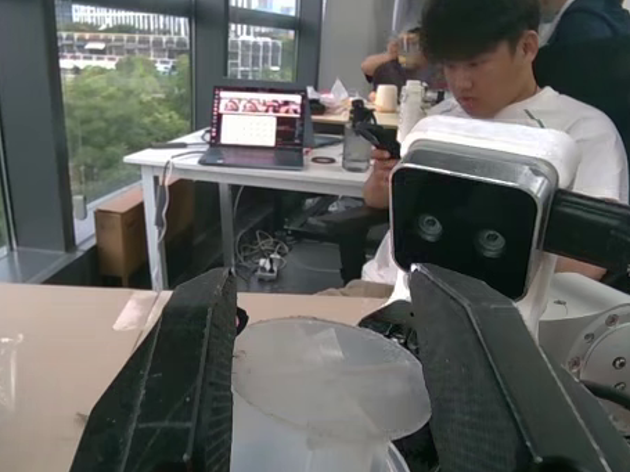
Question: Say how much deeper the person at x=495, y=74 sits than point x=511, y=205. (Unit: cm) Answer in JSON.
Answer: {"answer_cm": 85.6}

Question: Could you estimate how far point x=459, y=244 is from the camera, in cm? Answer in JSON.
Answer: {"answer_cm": 16.0}

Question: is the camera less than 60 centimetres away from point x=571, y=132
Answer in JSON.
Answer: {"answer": false}

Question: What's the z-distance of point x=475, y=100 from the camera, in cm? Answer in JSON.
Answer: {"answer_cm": 104.8}

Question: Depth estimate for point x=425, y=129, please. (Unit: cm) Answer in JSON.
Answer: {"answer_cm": 16.4}

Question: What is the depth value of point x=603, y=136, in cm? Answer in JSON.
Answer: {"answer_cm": 98.6}

